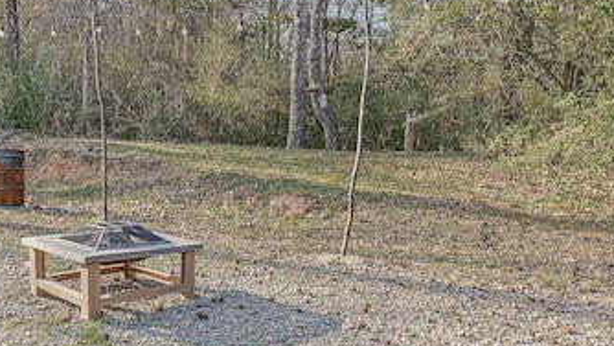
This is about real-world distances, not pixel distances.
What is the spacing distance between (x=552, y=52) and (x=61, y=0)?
337 inches

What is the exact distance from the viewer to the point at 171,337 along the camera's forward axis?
3425 mm

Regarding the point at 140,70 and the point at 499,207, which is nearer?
the point at 499,207

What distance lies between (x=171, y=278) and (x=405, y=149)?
7.98 meters

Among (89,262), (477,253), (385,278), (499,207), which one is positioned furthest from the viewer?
(499,207)

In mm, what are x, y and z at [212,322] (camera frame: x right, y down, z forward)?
(-516, 803, 3673)

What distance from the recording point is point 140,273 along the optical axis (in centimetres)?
430

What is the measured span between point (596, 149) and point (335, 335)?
4.11 metres

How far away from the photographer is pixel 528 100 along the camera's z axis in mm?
9816

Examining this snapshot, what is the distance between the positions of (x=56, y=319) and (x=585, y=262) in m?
4.05

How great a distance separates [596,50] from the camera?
8.10m

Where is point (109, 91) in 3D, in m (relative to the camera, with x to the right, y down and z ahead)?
(-3.51, -1.45, 11.66)

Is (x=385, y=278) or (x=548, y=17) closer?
(x=385, y=278)

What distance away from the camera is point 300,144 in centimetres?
1126

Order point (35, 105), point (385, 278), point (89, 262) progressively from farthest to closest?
point (35, 105), point (385, 278), point (89, 262)

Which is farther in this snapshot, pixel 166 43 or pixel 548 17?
pixel 166 43

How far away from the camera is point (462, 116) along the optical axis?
1165 cm

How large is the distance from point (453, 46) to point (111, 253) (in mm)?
6797

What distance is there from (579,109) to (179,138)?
6707 millimetres

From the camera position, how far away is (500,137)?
28.6 feet

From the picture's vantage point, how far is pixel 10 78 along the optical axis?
1095 cm

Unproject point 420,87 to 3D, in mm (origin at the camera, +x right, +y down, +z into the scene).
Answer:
(1935, -1508, 12184)

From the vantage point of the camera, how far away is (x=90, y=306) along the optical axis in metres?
3.58
